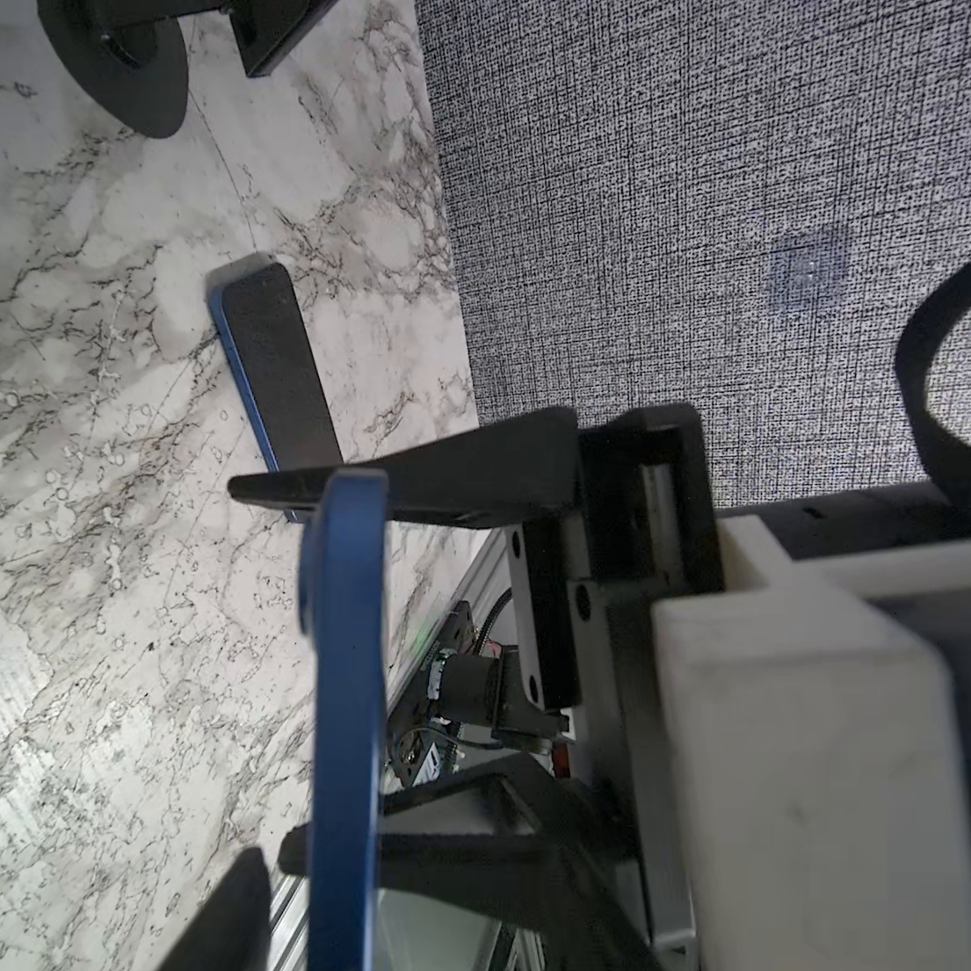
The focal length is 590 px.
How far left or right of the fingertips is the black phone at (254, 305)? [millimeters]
Left by 85 millimeters.
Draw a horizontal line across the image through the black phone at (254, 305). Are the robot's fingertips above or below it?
Below.
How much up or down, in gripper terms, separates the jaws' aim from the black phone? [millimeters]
Up by 48 millimeters.
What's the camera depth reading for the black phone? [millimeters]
About 351 millimeters.
